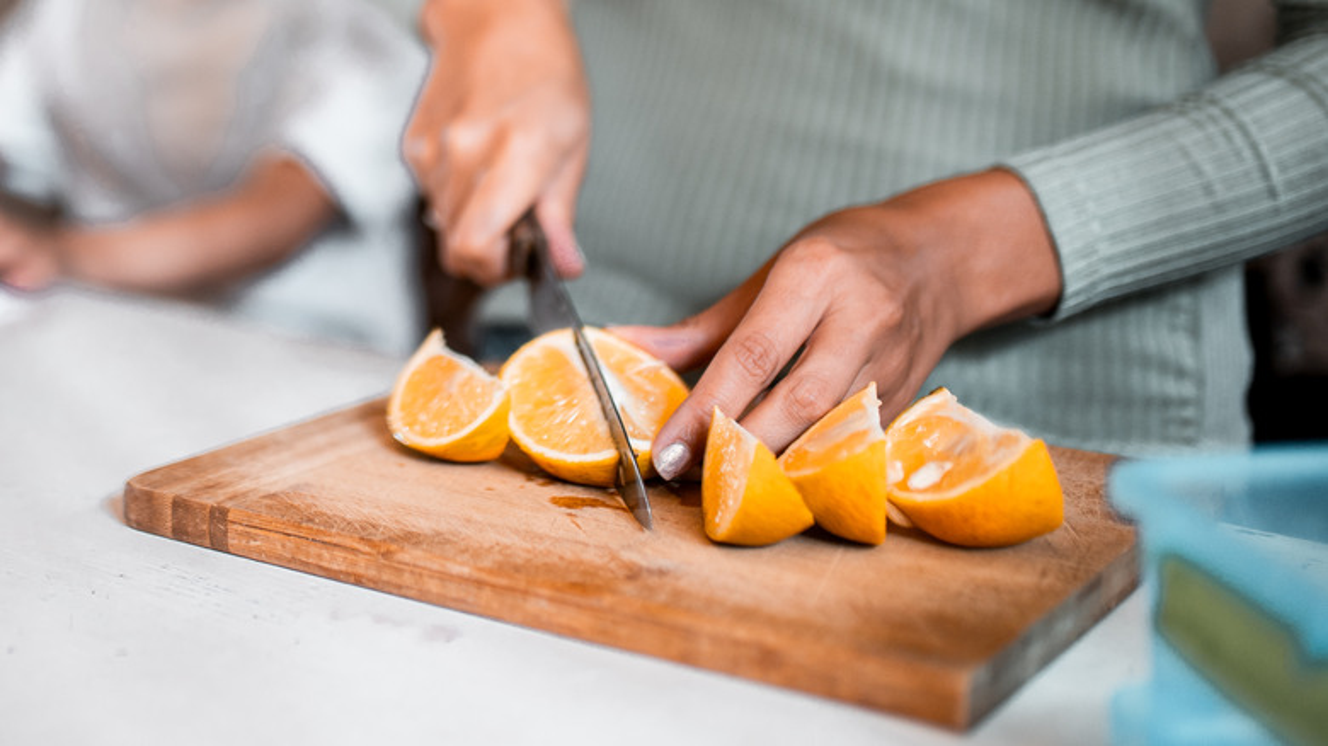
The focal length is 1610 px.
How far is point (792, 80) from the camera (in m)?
0.854
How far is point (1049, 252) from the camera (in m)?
0.697
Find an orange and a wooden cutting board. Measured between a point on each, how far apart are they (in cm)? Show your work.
Orange: at (576, 406), depth ~ 64.5 cm
Wooden cutting board: at (656, 578), depth ~ 54.0 cm
Offset across the image ~ 6.5 cm
Depth offset = 64.5 - 54.0 = 10.5 cm
Straight-line distance = sqrt(offset across the image**2 + depth offset**2) = sqrt(6.5**2 + 10.5**2) = 12.3 cm
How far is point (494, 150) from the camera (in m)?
0.834
